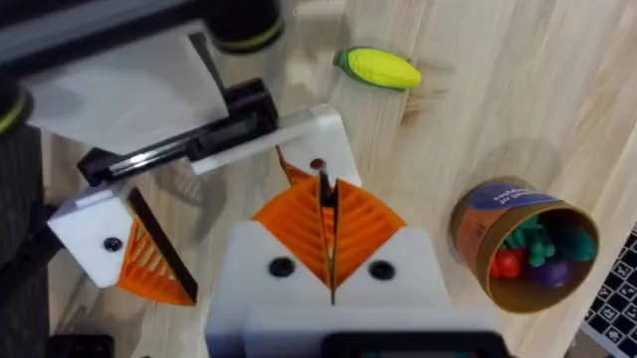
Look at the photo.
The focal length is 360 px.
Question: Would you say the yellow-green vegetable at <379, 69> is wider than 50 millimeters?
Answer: No

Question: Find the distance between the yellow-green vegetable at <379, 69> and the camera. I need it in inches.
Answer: About 14.2 inches

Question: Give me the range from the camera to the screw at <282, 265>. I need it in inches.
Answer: About 5.6 inches

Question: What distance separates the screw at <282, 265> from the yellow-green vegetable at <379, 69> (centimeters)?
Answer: About 26.9 centimeters

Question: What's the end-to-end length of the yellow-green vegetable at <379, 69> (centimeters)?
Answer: About 9.2 centimeters

